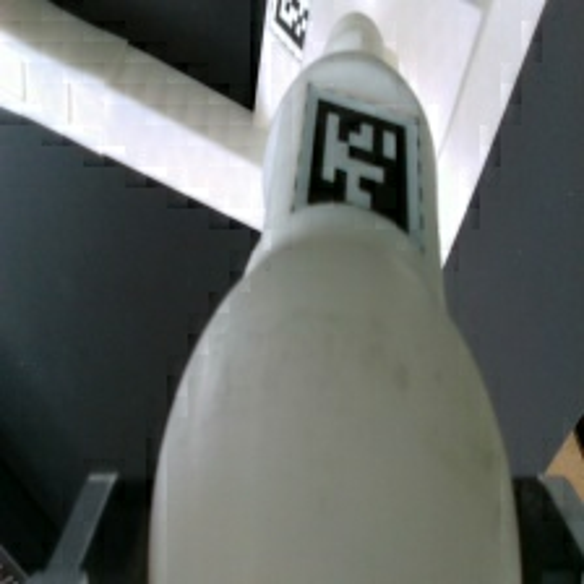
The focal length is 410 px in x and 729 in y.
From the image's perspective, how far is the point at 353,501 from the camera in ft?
0.198

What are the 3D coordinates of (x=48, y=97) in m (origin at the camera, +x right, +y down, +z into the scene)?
(-0.110, -0.047, 0.183)

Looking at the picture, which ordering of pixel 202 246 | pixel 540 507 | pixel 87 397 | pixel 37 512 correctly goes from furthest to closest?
pixel 37 512 > pixel 87 397 > pixel 202 246 > pixel 540 507

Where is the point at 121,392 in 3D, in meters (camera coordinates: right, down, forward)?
(-0.124, 0.042, 0.292)

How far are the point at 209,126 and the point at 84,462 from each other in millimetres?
212

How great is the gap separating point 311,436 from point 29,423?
317 mm

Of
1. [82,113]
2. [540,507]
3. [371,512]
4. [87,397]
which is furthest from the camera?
[87,397]

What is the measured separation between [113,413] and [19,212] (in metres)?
0.100

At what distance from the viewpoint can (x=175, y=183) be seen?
0.643 ft

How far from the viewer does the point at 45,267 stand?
0.256 meters

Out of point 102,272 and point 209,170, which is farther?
point 102,272

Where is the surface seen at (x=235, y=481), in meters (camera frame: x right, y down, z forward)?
(-0.009, 0.017, 0.064)

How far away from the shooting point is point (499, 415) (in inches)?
11.65

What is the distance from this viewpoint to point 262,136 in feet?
0.669

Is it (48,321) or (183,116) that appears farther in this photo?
(48,321)

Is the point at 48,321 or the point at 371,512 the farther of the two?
the point at 48,321

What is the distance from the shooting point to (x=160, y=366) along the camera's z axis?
0.283 meters

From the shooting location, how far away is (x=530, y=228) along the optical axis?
0.790 ft

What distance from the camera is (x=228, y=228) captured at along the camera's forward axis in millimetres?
244

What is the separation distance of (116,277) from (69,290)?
3.2 centimetres

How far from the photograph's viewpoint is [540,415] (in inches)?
11.63

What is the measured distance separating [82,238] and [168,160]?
89 millimetres

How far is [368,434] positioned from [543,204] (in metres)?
0.220
